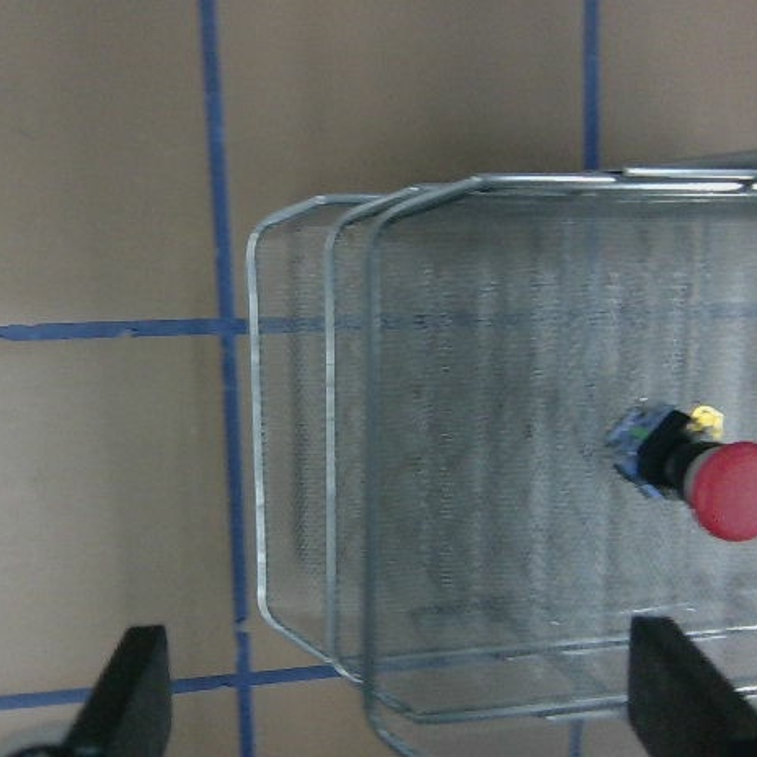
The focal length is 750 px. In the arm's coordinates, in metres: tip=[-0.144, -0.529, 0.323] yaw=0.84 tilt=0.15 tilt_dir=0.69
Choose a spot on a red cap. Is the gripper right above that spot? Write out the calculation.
Red cap: pixel (734, 488)
Going straight down, the gripper lands at: (284, 400)
Error right in the picture ≈ 0.154 m
Error up in the picture ≈ -0.006 m
Picture right, in the arm's axes = (cos(yaw), sin(yaw)) = (cos(0.84), sin(0.84)) = (0.667, 0.745)
Picture up, in the arm's axes = (-sin(yaw), cos(yaw)) = (-0.745, 0.667)
Move = error right · picture right + error up · picture up = 0.154 · (0.667, 0.745) + (-0.006) · (-0.745, 0.667) = (0.107, 0.111) m
Goal = tip + move = (-0.144, -0.529) + (0.107, 0.111) = (-0.037, -0.418) m
Length of the move = √(0.107² + 0.111²) = 0.154 m
Lined up (within 0.02 m)? 0.154 ≥ 0.02, so no
